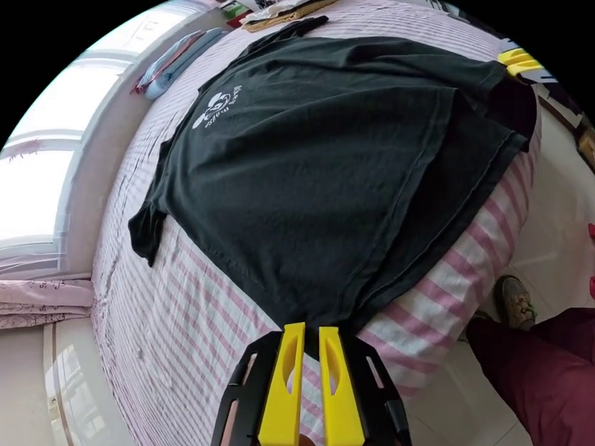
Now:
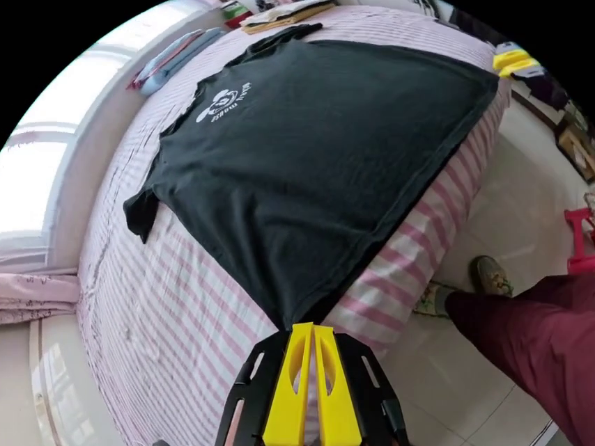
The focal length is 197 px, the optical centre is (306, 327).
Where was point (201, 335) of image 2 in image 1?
[212, 377]
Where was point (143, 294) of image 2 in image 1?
[153, 320]
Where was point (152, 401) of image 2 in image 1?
[166, 421]
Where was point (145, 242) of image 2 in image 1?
[151, 266]
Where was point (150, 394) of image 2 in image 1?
[164, 414]
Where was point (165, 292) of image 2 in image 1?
[174, 325]
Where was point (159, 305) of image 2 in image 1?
[169, 336]
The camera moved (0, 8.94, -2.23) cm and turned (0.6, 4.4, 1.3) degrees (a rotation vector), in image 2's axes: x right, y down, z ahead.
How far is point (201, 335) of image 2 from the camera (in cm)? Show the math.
In image 1: (212, 377)
Lens distortion: too large to triangulate
Depth ≈ 35.9 cm
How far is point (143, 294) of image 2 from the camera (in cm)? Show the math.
In image 1: (153, 320)
Lens distortion: too large to triangulate
Depth ≈ 44.0 cm
